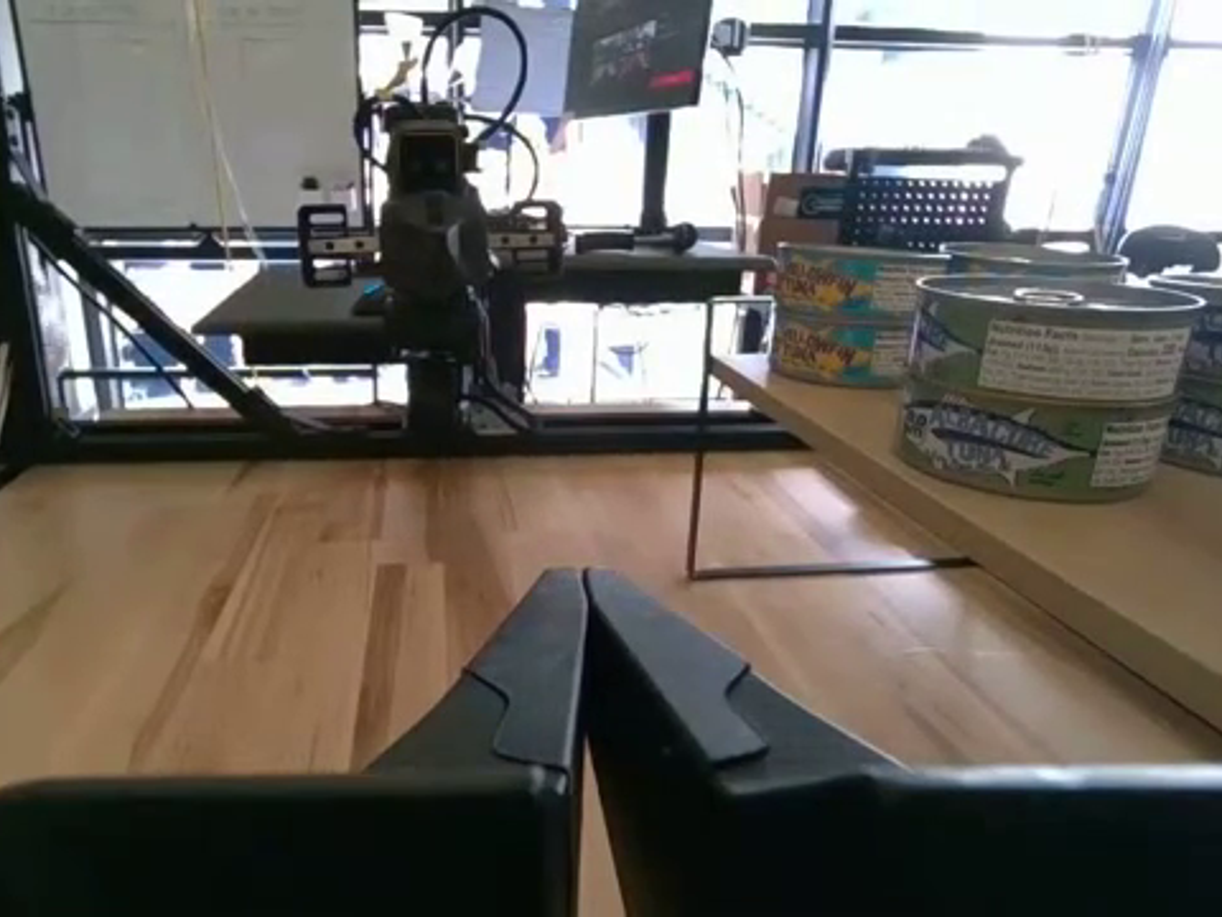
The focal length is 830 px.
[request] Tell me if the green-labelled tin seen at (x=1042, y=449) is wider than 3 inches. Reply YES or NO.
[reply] NO.
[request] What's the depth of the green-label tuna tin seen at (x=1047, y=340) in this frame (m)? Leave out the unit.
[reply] 0.257
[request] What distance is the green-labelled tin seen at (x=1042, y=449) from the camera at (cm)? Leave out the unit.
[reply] 26.8
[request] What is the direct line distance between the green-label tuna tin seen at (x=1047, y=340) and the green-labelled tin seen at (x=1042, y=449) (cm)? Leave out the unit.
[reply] 3.6
